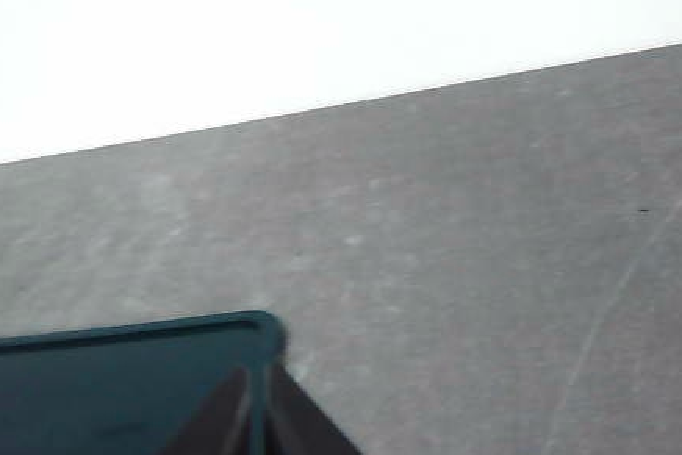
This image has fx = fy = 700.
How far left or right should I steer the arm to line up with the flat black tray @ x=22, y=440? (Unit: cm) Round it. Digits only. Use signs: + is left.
13

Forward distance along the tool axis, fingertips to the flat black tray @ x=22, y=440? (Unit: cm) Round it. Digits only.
22

